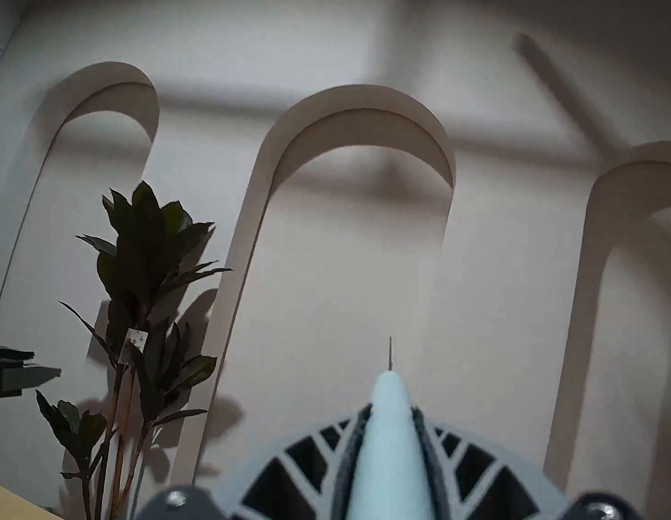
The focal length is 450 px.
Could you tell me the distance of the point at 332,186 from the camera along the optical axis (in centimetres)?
195.2

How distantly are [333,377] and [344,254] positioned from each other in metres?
0.505

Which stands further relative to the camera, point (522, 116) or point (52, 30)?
point (52, 30)

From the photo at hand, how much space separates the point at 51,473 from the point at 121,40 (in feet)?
6.774

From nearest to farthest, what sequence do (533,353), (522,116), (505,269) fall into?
(533,353) → (505,269) → (522,116)

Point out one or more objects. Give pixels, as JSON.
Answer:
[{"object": "handle", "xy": [390, 474]}]

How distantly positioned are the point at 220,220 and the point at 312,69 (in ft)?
2.430

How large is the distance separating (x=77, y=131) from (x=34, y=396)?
4.385 feet

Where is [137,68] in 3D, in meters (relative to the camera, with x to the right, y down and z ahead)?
(-0.938, -0.898, 2.095)

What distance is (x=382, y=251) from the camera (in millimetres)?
1834

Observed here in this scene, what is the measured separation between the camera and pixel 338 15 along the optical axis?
1946 mm

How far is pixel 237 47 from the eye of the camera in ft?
6.557

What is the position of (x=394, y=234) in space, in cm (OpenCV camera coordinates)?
(23.8, -11.0, 184.1)

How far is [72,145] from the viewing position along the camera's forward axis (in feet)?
7.537

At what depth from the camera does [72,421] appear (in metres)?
1.560

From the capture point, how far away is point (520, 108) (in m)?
1.676

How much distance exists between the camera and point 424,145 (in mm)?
1913

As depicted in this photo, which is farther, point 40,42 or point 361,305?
point 40,42
